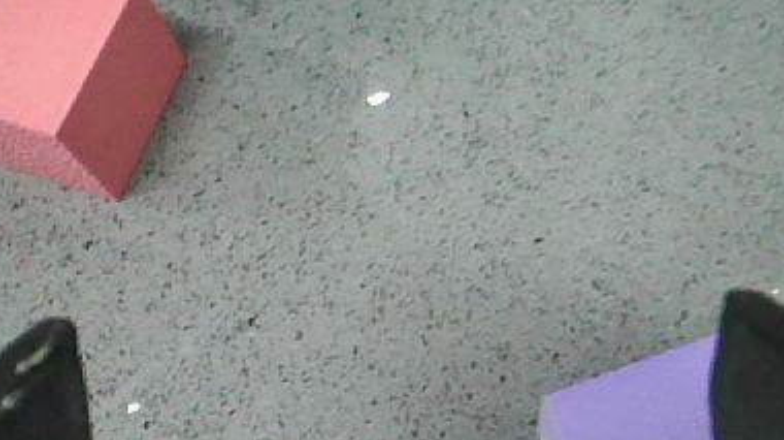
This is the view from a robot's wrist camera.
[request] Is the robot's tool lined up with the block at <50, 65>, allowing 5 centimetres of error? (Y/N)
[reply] N
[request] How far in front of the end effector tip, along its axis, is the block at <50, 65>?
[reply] ~0.219 metres
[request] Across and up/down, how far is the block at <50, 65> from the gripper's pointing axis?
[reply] left: 0.116 metres and down: 0.034 metres
